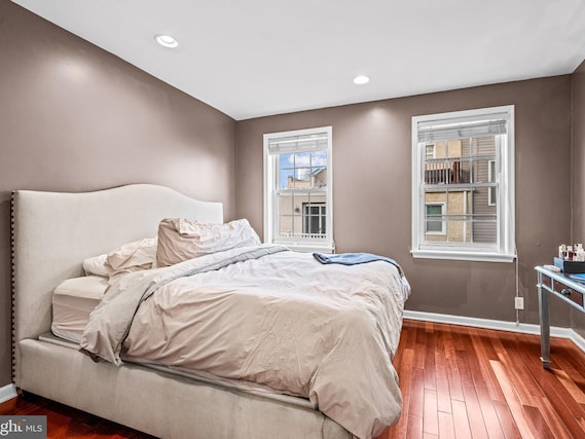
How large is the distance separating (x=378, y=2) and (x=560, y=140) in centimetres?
231

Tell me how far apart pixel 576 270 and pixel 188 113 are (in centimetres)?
373

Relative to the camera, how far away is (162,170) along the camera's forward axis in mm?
3243

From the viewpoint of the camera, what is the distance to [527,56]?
2610 mm

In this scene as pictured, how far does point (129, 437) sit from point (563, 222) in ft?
12.7

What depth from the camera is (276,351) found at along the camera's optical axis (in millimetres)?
1409

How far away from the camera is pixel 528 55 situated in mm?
2594

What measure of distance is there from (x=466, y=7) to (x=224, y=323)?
245 centimetres

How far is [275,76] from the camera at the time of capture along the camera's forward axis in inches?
121

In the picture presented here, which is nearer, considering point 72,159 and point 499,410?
point 499,410

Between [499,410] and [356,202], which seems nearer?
[499,410]

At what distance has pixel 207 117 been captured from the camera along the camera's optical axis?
388cm

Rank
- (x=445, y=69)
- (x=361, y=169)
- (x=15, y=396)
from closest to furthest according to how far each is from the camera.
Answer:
(x=15, y=396)
(x=445, y=69)
(x=361, y=169)

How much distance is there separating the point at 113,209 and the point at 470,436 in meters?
2.84

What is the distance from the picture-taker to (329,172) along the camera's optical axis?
3.90m

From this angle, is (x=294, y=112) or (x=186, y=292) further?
(x=294, y=112)

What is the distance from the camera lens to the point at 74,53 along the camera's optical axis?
244 cm

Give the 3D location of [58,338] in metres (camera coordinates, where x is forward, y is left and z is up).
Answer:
(2.04, 1.48, -0.75)

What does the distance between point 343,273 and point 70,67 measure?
8.23 feet

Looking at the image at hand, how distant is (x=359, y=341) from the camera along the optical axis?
1.31m

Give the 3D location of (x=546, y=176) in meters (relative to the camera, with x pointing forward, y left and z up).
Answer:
(2.98, -2.48, 0.42)

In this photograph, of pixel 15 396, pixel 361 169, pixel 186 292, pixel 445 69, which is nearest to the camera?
pixel 186 292

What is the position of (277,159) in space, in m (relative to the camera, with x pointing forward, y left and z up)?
(4.36, 0.21, 0.82)
